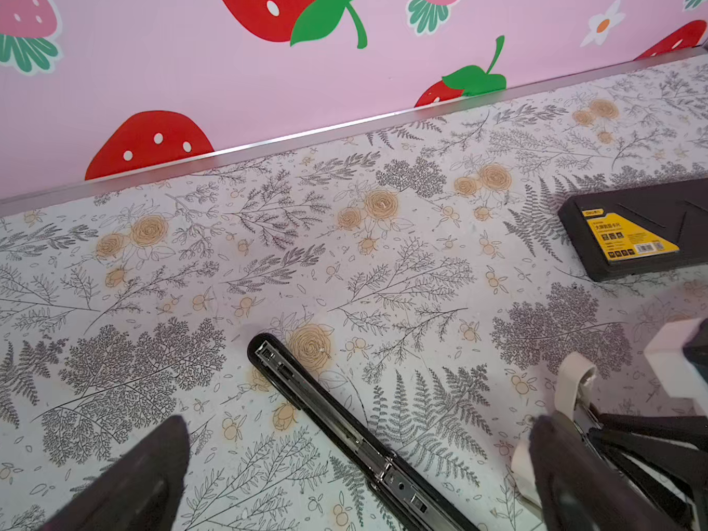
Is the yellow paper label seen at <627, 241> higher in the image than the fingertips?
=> Yes.
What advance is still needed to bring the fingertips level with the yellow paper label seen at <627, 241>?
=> Around 25.3 cm forward.
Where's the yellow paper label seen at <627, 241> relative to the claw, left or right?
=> right
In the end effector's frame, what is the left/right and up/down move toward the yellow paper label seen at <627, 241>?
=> You'd move 27.8 cm right and 7.9 cm down.
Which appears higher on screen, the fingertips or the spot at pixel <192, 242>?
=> The spot at pixel <192, 242> is higher in the 2D image.
